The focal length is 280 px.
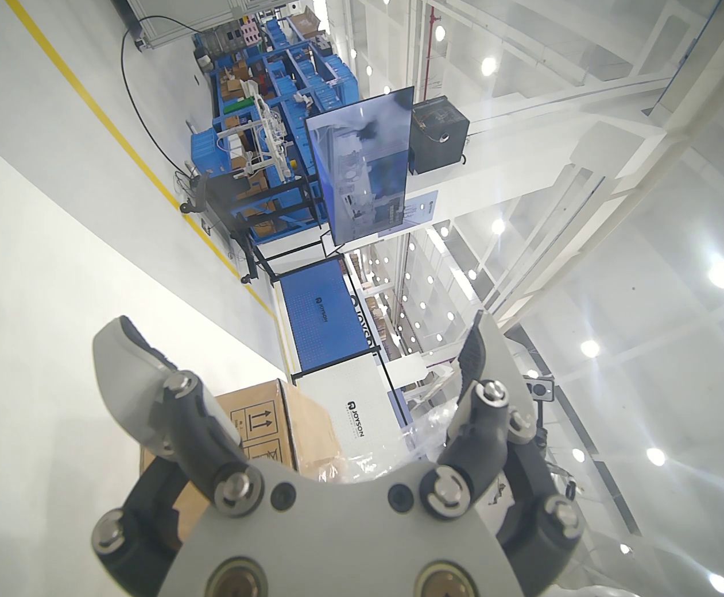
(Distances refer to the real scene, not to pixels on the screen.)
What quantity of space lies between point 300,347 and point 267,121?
2.499m

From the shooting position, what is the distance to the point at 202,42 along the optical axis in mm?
3777

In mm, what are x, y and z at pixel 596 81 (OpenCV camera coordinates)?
(3034, -2790, 3422)

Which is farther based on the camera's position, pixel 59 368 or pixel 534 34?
pixel 534 34

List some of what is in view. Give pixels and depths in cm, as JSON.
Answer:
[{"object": "box", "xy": [292, 420], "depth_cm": 27.6}]

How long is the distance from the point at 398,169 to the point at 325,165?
68.1 cm

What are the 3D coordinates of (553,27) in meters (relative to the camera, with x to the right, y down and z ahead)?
(2.486, -3.494, 3.363)

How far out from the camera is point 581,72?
3382 millimetres

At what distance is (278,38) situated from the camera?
4.123 metres

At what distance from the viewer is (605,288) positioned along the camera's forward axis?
14.429 ft

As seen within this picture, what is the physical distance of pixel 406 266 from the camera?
6364 millimetres

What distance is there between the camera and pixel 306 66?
3932mm

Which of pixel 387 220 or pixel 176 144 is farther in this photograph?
pixel 387 220

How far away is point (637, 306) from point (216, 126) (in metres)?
6.299

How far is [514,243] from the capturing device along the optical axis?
501.8 centimetres

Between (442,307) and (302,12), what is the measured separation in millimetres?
6093

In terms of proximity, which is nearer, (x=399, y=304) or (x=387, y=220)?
(x=387, y=220)

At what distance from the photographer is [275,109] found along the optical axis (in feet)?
11.268
